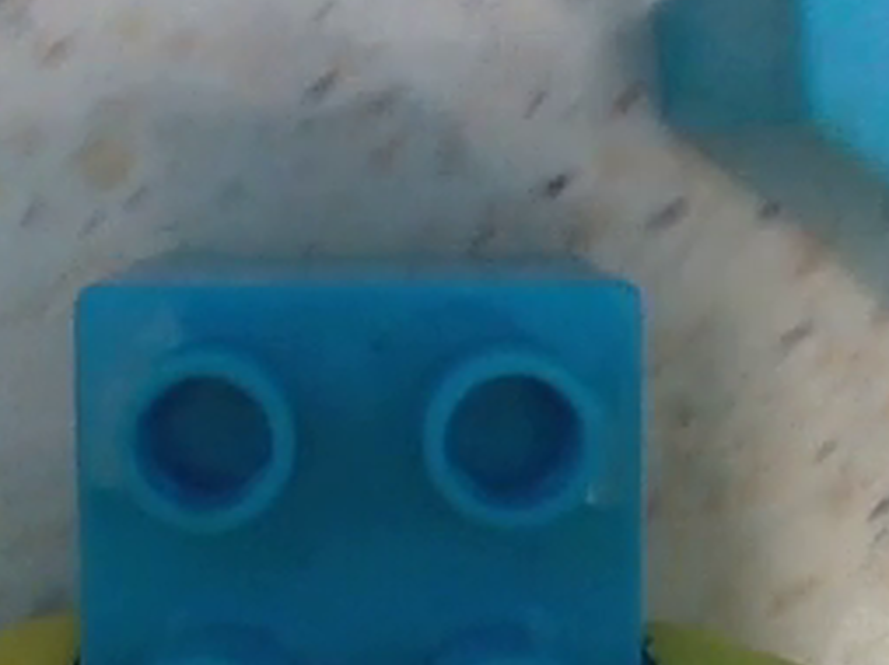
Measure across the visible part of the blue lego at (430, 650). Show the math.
Physical size ≈ 3.1 cm
Opposite edges: (83, 653), (643, 649)
Size in pixels = √((643 - 83)² + (653 - 649)²) = 560 px
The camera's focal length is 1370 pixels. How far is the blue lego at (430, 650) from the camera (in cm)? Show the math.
Depth = focal length · physical size / size in pixels = 1370 · 3.1 / 560 = 7.6 cm
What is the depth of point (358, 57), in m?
0.097
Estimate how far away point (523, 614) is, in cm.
7.6
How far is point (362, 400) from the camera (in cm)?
7.5
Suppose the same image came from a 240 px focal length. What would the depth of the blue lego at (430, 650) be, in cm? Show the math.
Depth = focal length · physical size / size in pixels = 240 · 3.1 / 560 = 1.3 cm
